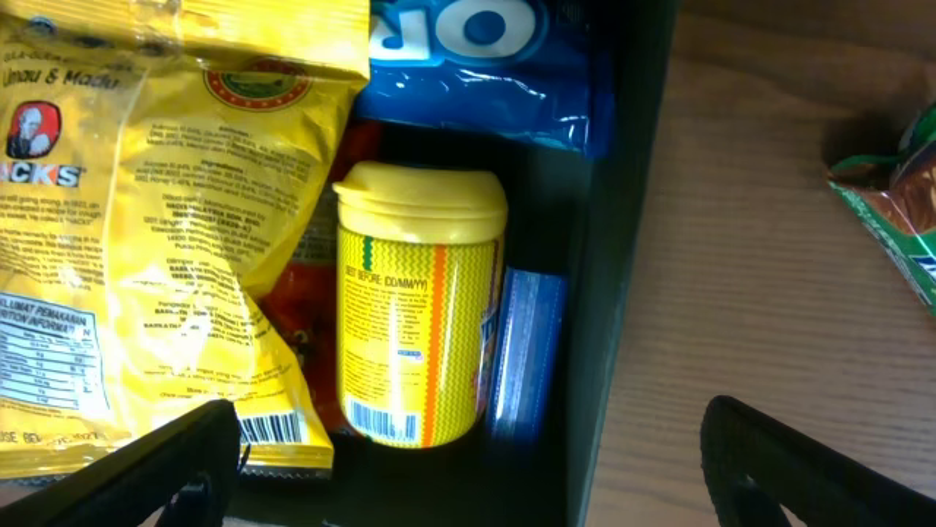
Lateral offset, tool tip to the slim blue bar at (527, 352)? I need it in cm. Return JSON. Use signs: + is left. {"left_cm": -2.1}
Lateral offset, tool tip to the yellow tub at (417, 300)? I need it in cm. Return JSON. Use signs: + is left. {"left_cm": 1.4}
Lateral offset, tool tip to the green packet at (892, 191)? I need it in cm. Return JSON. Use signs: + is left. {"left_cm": -14.1}
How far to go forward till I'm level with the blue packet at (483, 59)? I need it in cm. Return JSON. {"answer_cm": 8.1}
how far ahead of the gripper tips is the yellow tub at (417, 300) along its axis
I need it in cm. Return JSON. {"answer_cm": 5.2}
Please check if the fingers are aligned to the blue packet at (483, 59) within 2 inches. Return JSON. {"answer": false}
